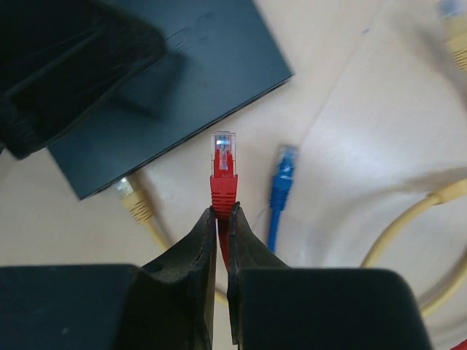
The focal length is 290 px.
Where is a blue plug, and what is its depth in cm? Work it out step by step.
Location: (282, 180)
Edge pixels: (267, 238), (291, 146)
Apparent size = sqrt((291 - 267)^2 + (238 - 146)^2) = 95 px
Actual size ≈ 6.6 cm
Depth = focal length * actual size / apparent size = 290 * 6.6 / 95 = 20.1 cm
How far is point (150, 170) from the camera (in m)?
0.206
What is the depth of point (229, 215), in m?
0.138
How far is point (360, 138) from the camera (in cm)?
19.4
